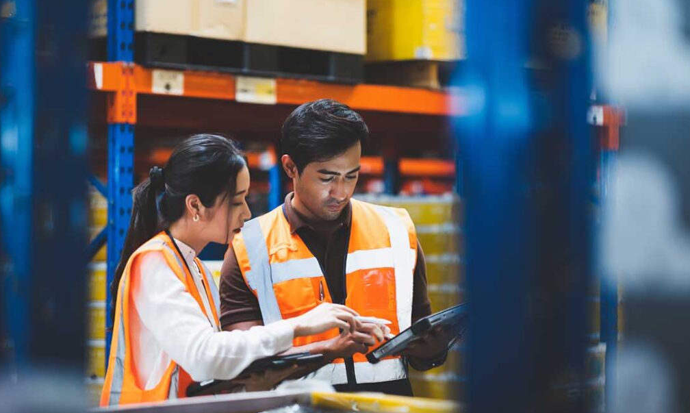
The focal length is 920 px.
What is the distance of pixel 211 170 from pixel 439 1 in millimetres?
2528

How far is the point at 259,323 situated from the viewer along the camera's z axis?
126 inches

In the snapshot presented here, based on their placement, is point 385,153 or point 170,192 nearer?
point 170,192

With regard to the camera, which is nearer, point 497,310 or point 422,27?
point 497,310

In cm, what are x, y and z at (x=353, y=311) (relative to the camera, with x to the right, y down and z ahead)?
(3, 34, 297)

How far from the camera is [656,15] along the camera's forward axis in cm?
125

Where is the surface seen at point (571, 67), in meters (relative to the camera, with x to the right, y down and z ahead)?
(0.29, -0.18, 1.17)

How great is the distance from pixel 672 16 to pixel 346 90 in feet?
12.6

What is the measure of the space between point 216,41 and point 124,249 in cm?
182

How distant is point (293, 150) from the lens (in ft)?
11.1

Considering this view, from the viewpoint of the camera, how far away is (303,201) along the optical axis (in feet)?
11.0

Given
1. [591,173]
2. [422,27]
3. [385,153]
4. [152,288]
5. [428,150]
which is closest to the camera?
[591,173]

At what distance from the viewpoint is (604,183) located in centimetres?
253

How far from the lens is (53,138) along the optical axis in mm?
975

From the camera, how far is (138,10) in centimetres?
436

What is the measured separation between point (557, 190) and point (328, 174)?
7.15 feet

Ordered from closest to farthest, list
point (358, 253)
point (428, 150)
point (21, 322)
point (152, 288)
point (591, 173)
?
point (21, 322), point (591, 173), point (152, 288), point (358, 253), point (428, 150)

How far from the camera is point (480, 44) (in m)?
1.09

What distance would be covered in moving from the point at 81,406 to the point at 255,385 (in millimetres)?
1804

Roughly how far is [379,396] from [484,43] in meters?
1.29

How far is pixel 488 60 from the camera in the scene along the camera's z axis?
3.59 feet

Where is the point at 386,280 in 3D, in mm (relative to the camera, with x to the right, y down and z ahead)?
(148, 265, 3303)

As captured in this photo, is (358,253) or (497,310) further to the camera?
(358,253)
